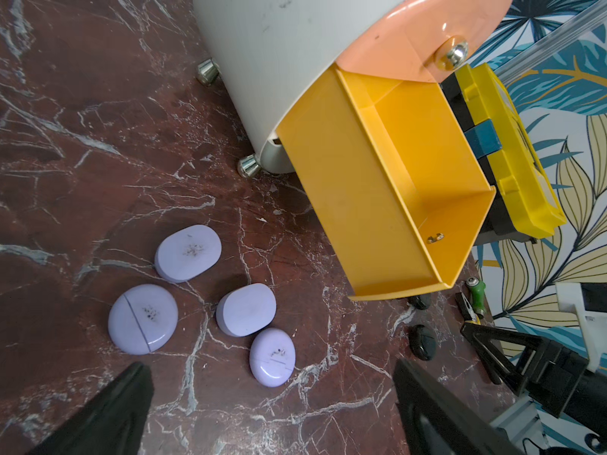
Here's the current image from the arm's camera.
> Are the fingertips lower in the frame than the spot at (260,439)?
No.
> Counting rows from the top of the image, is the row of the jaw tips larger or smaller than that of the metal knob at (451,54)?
The row number is larger for the jaw tips.
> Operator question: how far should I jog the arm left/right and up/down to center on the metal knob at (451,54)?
The alignment correction needed for the metal knob at (451,54) in the gripper's own frame is 5.5 in right and 4.3 in up.
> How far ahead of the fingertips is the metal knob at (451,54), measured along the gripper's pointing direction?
The fingertips would draw even with the metal knob at (451,54) after a forward move of 6.8 in.
